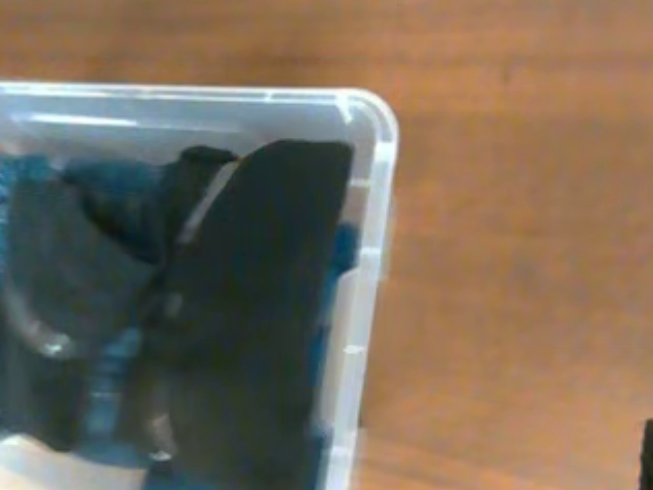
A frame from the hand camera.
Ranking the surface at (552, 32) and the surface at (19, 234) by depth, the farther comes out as the surface at (552, 32).
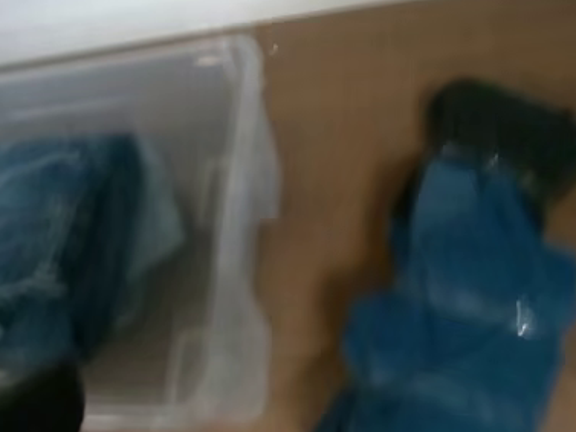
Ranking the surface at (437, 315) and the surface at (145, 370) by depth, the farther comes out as the surface at (145, 370).
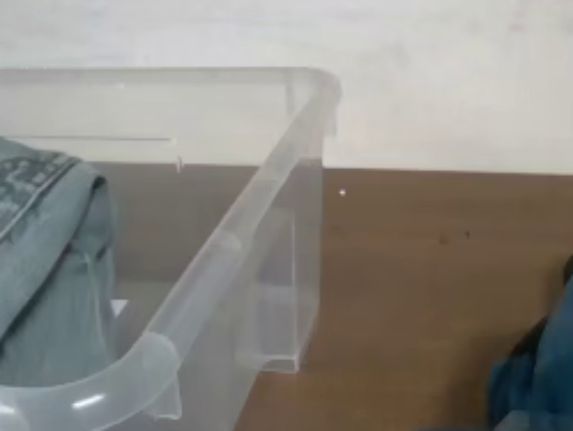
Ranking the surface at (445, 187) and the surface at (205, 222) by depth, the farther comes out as the surface at (445, 187).
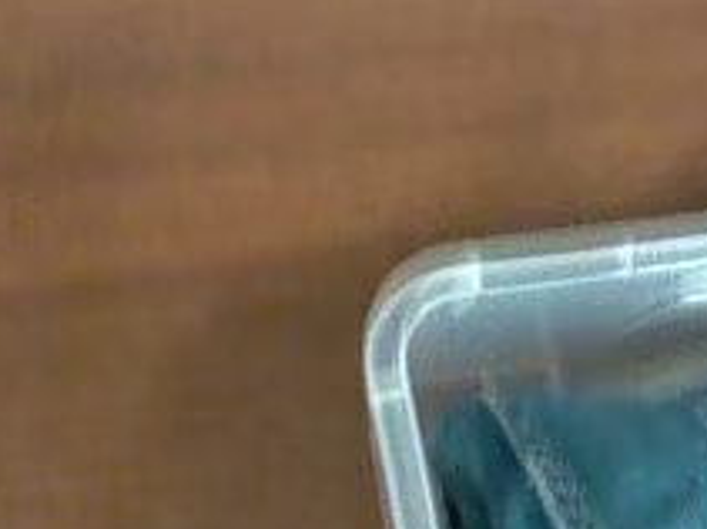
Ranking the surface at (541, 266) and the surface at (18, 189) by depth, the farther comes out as the surface at (18, 189).
